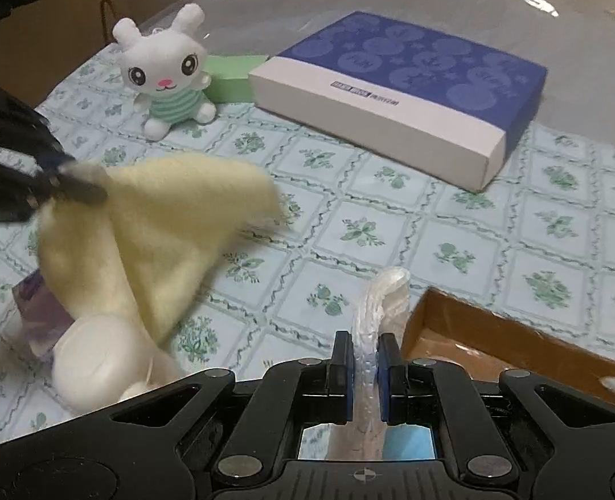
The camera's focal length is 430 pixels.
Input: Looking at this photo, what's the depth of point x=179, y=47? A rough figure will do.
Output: 0.50 meters
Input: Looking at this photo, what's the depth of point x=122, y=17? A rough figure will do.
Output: 1.51 meters
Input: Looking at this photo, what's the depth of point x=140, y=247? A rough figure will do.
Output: 0.35 meters
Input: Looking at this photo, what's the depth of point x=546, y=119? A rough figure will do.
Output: 0.53 meters
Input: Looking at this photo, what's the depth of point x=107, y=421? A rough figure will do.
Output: 0.07 meters
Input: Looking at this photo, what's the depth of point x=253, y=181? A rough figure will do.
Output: 0.38 meters
